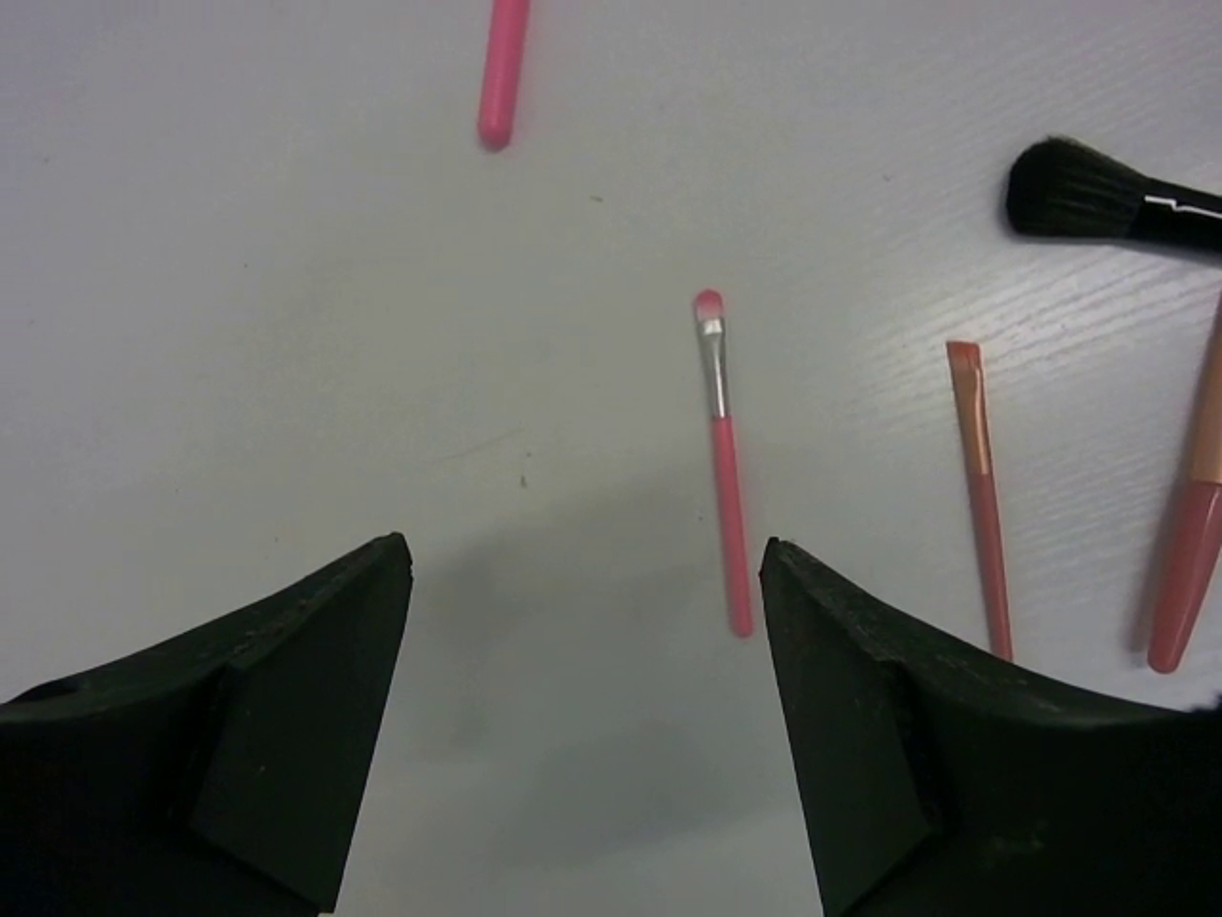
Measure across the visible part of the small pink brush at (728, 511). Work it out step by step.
Physical size ~ 10.6 cm
Opposite edges: (707, 291), (740, 637)
Apparent size = sqrt((740 - 707)**2 + (637 - 291)**2) = 348 px
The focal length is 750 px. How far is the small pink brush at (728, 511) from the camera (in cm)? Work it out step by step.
Depth = focal length * physical size / apparent size = 750 * 10.6 / 348 = 22.8 cm
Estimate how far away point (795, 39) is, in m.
0.22
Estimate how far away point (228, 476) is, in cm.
27.8
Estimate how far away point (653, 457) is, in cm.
23.5
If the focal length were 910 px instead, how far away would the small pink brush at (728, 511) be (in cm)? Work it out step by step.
Depth = focal length * physical size / apparent size = 910 * 10.6 / 348 = 27.7 cm
